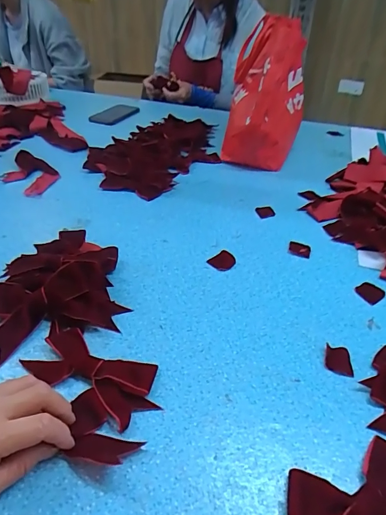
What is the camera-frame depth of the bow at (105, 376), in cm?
39.5
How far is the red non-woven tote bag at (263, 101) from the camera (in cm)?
81.7
